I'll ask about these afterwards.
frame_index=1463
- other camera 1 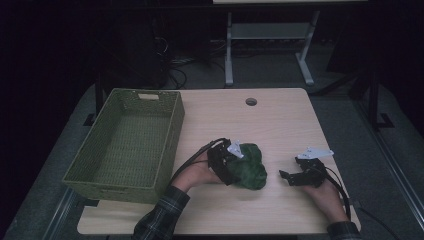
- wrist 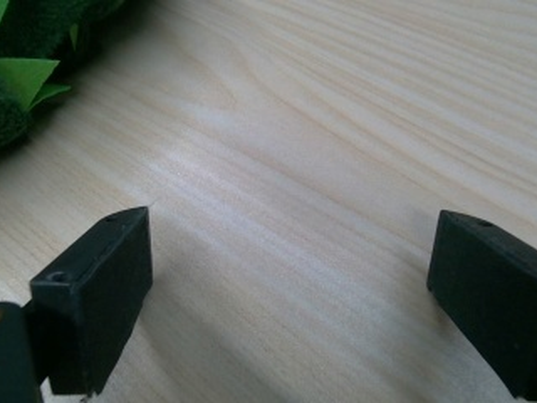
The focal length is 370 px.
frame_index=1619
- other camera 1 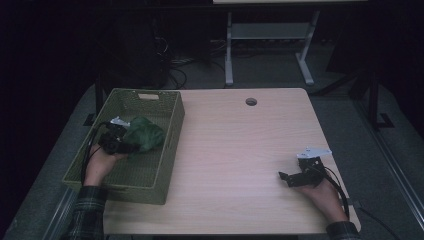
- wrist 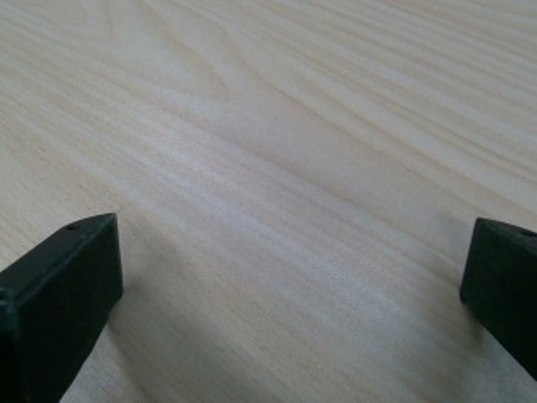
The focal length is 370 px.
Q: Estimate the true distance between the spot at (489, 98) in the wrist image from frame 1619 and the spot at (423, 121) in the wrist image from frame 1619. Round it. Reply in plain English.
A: roughly 3 centimeters
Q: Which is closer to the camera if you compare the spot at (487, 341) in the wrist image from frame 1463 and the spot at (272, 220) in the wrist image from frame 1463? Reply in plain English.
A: The spot at (487, 341) in the wrist image from frame 1463 is nearer the lens.
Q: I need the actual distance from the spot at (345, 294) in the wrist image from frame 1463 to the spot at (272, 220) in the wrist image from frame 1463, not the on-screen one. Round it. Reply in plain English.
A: Somewhere around 3 centimeters.
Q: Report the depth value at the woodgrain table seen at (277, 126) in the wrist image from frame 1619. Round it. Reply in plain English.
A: Looks like 12 centimeters.
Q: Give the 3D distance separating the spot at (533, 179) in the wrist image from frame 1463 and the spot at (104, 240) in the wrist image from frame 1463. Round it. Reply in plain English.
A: Around 13 centimeters.
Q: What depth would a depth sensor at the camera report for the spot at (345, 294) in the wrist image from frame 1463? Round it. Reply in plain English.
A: The camera is 10 centimeters from the spot at (345, 294) in the wrist image from frame 1463.
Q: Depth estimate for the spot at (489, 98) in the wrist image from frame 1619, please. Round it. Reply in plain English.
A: About 13 centimeters from the camera.
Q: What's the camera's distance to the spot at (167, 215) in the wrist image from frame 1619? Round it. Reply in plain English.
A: About 11 centimeters from the camera.
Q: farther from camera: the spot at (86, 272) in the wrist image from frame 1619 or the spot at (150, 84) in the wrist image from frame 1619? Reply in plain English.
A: My answer is the spot at (150, 84) in the wrist image from frame 1619.
